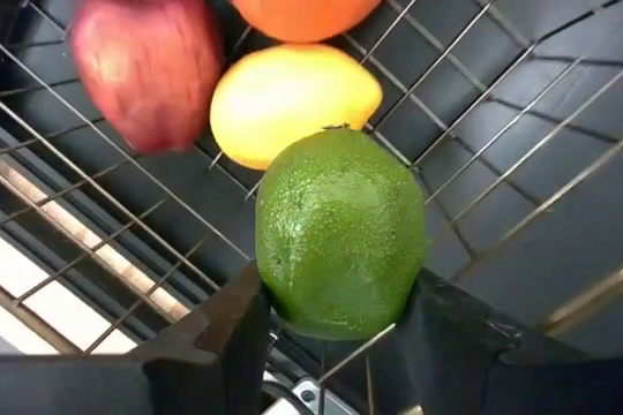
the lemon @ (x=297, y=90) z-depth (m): 0.154
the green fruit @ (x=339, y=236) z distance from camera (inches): 3.2
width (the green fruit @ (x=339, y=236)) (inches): 1.6
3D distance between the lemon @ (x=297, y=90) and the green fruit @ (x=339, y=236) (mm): 92
